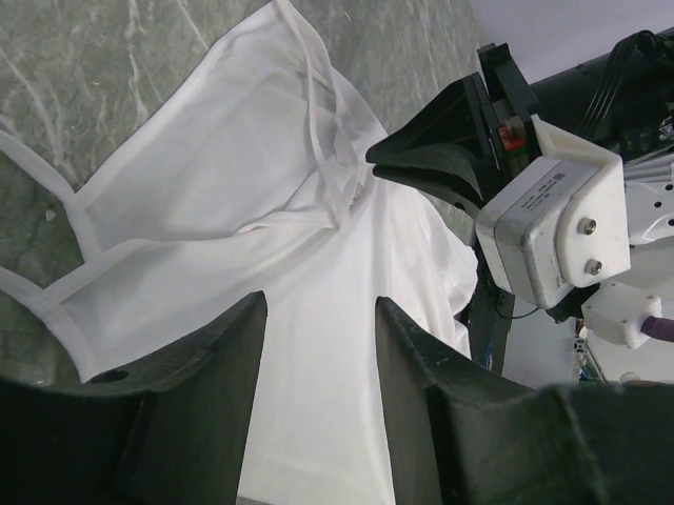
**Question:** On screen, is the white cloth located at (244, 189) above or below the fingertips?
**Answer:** Above

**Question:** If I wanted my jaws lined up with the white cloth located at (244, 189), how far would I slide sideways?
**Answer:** 5 cm left

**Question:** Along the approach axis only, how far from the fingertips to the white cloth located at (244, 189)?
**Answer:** Around 11 cm

